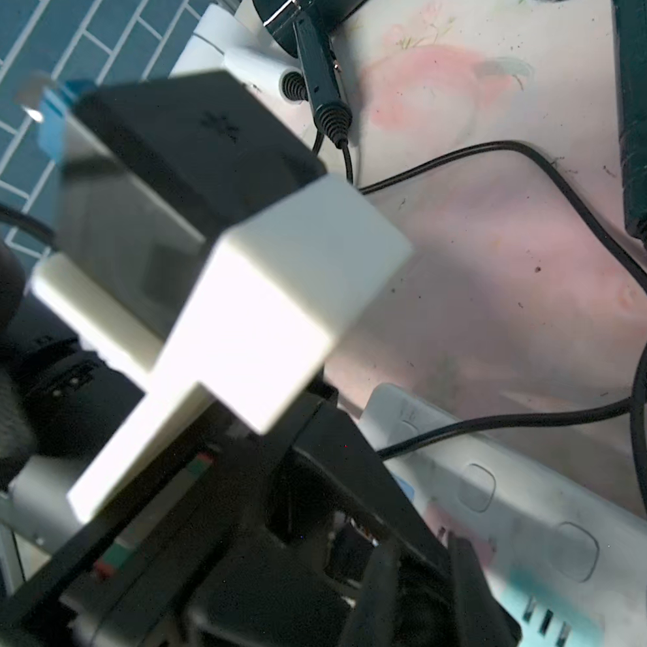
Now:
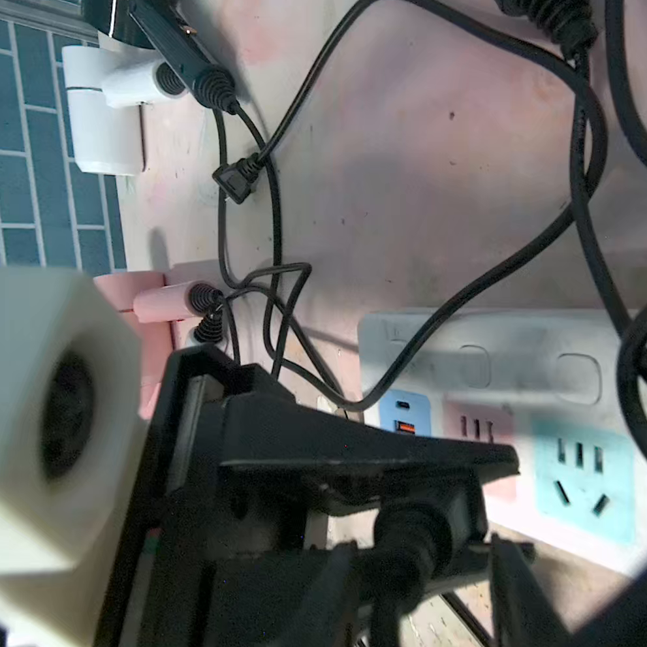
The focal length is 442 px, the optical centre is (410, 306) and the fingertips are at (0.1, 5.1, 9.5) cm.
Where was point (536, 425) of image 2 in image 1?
[515, 573]
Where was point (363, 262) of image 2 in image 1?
[394, 334]
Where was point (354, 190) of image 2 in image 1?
[418, 272]
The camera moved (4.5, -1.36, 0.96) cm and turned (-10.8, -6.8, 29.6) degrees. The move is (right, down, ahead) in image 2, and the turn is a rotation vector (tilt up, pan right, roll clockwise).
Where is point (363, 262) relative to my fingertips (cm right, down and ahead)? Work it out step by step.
In image 1: (394, 334)
Lens distortion: small
Without the rotation = (394, 334) rotated by (10.8, 6.8, -29.6) degrees = (439, 245)
Parallax in x = 439 - 363 = 76 px
Pixels from centre = 439 - 410 = 29 px
Depth = (focal length * move right - pixels from centre * move ahead) / parallax = (442 * 4.5 - 29 * 0.96) / 76 = (1989 - 27.84) / 76 = 1961.16 / 76 = 25.8 cm
Right of the camera: about -2.8 cm
Down from the camera: about -2.4 cm
Offset = (right, down, depth) - fingertips = (-2.8, -2.4, 25.8) - (0.1, 5.1, 9.5) = (-2.9, -7.5, 16.3) cm
If I closed now, would that point be between the fingertips? no
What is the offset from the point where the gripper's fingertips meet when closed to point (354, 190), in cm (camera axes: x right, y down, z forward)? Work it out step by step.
In image 1: (418, 272)
Lens distortion: small
Without the rotation = (418, 272) rotated by (10.8, 6.8, -29.6) degrees = (429, 176)
Parallax in x = 429 - 354 = 75 px
Pixels from centre = 429 - 410 = 19 px
Depth = (focal length * move right - pixels from centre * move ahead) / parallax = (442 * 4.5 - 19 * 0.96) / 75 = (1989 - 18.24) / 75 = 1970.76 / 75 = 26.3 cm
Right of the camera: about -3.4 cm
Down from the camera: about -6.4 cm
Offset = (right, down, depth) - fingertips = (-3.4, -6.4, 26.3) - (0.1, 5.1, 9.5) = (-3.5, -11.5, 16.8) cm
If I closed now, would that point be between the fingertips? no
